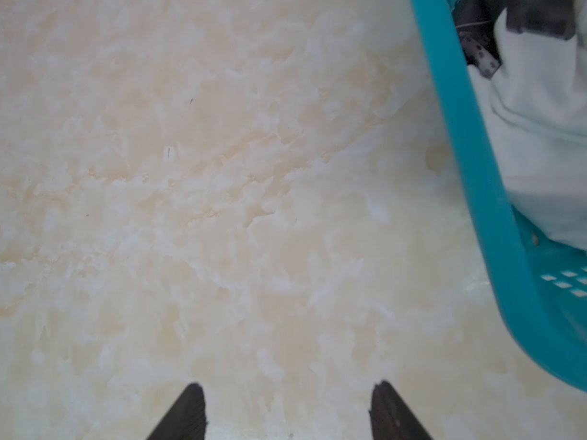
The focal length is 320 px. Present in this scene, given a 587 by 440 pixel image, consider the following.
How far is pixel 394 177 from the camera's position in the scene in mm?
237

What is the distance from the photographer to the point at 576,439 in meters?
0.20

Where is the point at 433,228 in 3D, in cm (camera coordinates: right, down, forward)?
(9.7, 0.6, 22.7)

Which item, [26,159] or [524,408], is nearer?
[524,408]

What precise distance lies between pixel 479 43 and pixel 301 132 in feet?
0.42

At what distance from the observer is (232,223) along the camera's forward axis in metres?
0.26

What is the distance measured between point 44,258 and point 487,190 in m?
0.37

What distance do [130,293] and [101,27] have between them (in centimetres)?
25.7

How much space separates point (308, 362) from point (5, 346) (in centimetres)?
29.9

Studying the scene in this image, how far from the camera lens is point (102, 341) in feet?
0.92

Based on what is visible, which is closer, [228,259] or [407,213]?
[407,213]

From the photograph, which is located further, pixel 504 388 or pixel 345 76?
pixel 345 76

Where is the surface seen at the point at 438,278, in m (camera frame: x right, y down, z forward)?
(0.098, 0.037, 0.222)

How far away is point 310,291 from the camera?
9.52 inches

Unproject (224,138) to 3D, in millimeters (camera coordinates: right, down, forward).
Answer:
(-59, -65, 275)

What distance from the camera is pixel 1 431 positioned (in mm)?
295

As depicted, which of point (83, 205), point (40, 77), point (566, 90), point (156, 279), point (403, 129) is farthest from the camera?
point (40, 77)

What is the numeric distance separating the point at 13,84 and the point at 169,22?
201mm

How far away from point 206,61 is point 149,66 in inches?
2.40

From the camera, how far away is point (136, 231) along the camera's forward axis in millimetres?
285

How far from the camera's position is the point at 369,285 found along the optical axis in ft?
0.76

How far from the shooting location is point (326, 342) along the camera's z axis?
0.23 m

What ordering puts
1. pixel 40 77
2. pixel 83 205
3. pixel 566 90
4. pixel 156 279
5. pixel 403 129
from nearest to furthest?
pixel 566 90
pixel 403 129
pixel 156 279
pixel 83 205
pixel 40 77
